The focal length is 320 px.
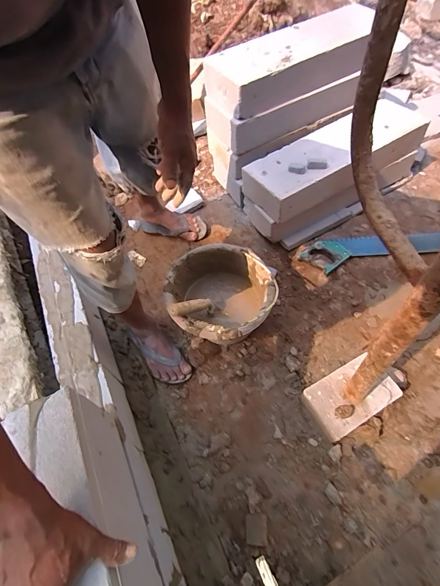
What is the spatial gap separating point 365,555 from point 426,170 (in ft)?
4.390

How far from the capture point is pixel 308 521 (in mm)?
723

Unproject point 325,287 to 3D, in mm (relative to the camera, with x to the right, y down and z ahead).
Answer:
(351, -18, 1054)

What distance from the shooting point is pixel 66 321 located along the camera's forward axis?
2.733 feet

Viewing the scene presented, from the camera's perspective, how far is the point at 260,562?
1.299 ft

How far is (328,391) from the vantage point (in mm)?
787

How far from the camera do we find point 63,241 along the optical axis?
538 mm

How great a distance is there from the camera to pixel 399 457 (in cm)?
79.2

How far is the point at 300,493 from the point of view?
757 mm

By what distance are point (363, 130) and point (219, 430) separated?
0.760 metres

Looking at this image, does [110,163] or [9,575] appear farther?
[110,163]

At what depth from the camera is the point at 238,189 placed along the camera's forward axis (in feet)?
3.781

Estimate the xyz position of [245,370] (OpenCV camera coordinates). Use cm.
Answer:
(7.5, 23.0, 94.3)

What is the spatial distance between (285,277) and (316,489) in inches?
24.21

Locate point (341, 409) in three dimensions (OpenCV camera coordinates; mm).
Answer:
(290, 279, 756)

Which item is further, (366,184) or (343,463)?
(343,463)

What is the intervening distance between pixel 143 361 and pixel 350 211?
0.886 m

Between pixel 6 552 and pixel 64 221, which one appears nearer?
pixel 6 552

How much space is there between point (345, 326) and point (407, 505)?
1.557 feet

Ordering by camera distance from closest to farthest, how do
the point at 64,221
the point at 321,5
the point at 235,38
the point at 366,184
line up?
the point at 366,184
the point at 64,221
the point at 235,38
the point at 321,5

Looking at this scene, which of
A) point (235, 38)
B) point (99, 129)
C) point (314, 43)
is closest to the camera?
point (99, 129)

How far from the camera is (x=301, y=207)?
1.019 m

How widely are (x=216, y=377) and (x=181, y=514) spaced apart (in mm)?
344
